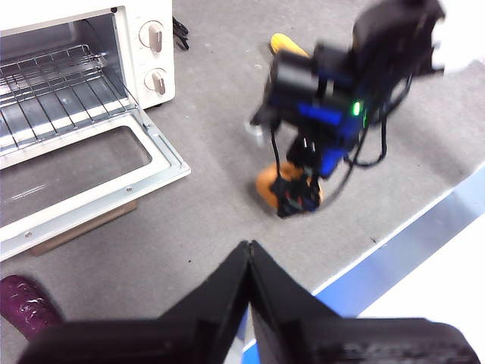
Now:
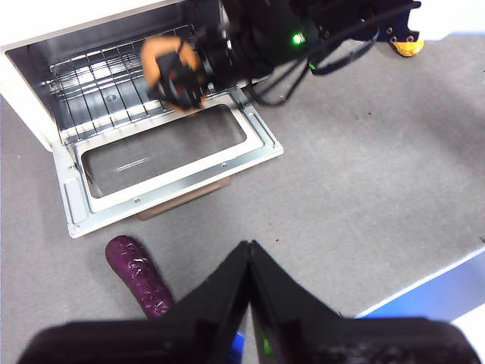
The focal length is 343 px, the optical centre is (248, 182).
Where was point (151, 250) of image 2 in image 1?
[49, 288]
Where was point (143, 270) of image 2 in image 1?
[39, 311]
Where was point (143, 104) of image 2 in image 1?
[32, 128]
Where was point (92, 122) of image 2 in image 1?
out of view
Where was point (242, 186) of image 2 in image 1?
[151, 209]
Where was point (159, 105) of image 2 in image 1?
[51, 129]
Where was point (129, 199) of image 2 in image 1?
[20, 234]
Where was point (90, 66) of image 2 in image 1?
out of view
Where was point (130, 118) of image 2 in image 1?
[17, 144]
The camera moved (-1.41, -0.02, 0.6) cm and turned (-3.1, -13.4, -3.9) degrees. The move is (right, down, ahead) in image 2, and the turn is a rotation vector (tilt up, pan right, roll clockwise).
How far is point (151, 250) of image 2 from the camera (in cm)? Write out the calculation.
In image 1: (49, 288)
Lens distortion: small
Corrected for the turn = (49, 288) rotated by (3.1, 13.4, 3.9) degrees = (142, 249)
Parallax in x = 142 - 151 = -9 px, too small to triangulate
Estimated depth ~ 45.3 cm
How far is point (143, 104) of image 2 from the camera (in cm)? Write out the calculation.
In image 1: (32, 128)
Lens distortion: small
Corrected for the turn = (32, 128) rotated by (3.1, 13.4, 3.9) degrees = (134, 105)
Parallax in x = 134 - 143 = -9 px, too small to triangulate
Estimated depth ~ 51.8 cm
